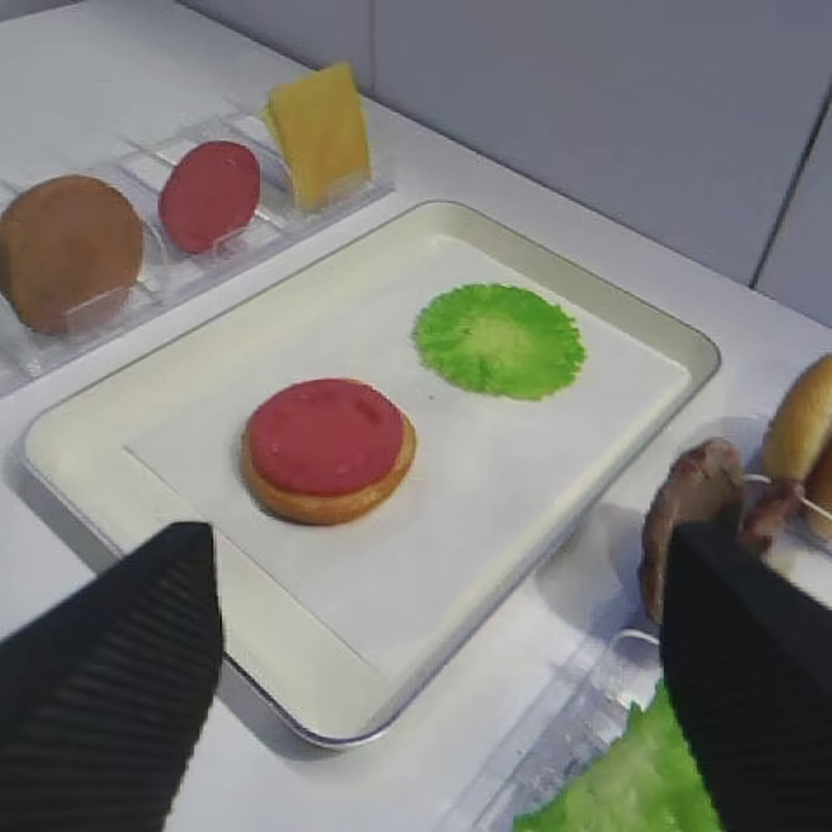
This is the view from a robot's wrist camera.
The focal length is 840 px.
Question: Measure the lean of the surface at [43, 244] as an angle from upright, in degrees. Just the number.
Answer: 8

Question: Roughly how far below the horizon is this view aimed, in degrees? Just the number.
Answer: 46

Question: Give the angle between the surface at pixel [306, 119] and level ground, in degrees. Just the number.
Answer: 65

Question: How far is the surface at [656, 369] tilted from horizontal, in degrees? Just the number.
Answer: 1

